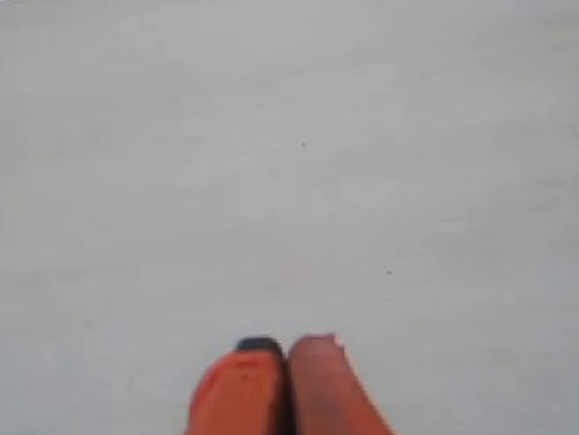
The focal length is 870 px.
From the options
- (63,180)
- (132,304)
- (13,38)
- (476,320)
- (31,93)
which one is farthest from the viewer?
(13,38)

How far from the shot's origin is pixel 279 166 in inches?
17.88

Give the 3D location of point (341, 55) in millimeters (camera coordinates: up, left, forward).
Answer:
(101, -33, 538)

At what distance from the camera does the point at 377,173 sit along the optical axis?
439mm

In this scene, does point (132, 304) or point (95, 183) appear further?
point (95, 183)

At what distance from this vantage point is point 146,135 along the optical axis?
0.492 m

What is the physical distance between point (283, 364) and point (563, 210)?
0.319 meters

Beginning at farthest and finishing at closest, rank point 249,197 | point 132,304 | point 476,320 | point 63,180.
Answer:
1. point 63,180
2. point 249,197
3. point 132,304
4. point 476,320

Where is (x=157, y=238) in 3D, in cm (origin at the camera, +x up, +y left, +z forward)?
(-1.0, 6.3, 41.9)

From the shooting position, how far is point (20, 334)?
0.378 meters

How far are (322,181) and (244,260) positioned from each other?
66mm

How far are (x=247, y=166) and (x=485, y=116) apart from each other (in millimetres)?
130

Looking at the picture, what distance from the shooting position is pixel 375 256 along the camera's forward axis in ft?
1.282

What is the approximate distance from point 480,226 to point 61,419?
19.8 cm

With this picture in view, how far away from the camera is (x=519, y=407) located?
0.319 meters

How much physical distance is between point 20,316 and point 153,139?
0.140m

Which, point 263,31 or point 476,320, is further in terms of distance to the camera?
point 263,31

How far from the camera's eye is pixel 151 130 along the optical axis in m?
0.495

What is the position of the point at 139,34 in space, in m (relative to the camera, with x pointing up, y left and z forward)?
(0.126, 0.104, 0.595)

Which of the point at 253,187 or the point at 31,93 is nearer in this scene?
the point at 253,187

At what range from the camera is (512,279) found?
14.54 inches

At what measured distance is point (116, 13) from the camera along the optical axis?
62.5cm

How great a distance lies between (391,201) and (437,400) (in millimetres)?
120
